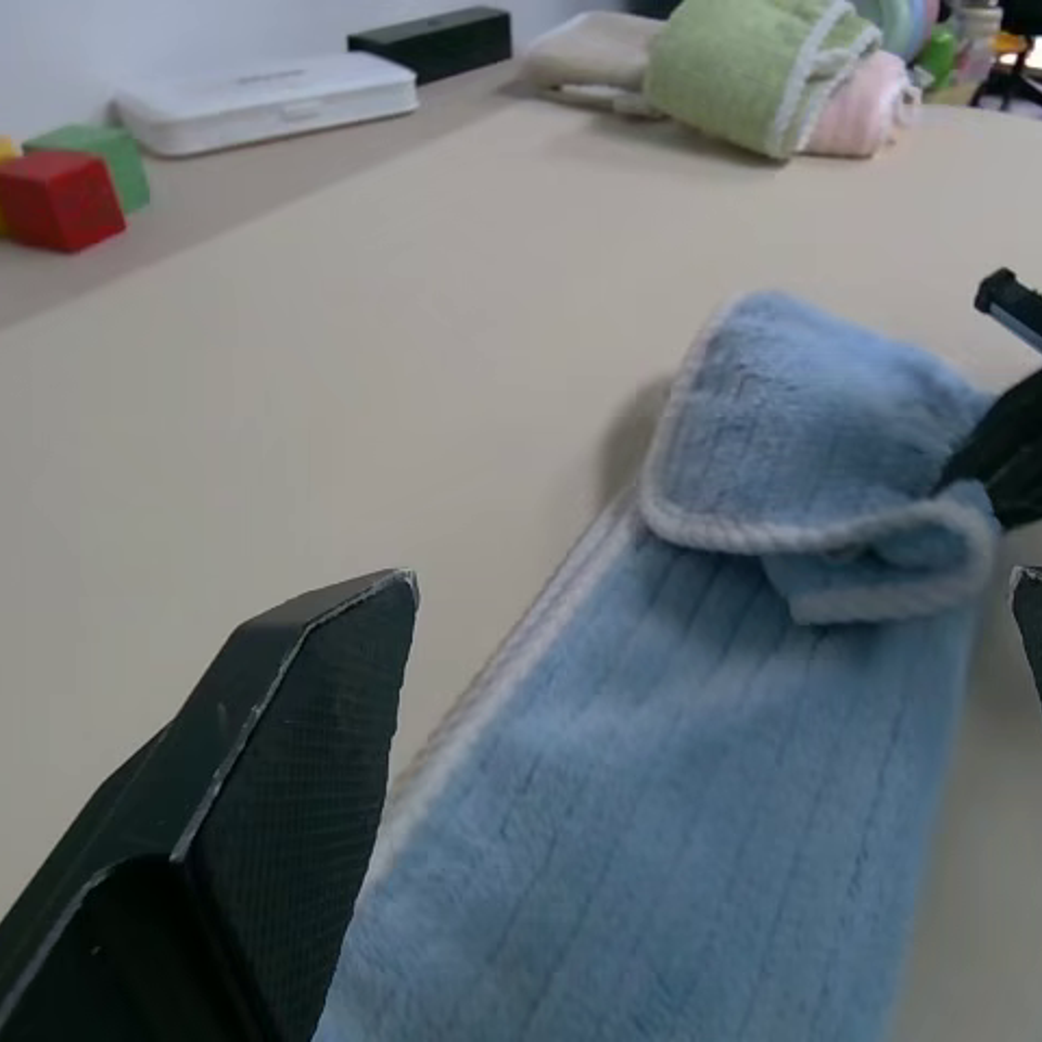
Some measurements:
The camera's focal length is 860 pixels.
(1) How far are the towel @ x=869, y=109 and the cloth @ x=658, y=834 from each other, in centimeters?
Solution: 56.6 cm.
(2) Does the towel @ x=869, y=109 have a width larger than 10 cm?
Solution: No.
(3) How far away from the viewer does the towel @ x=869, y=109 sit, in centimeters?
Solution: 59.4 cm.
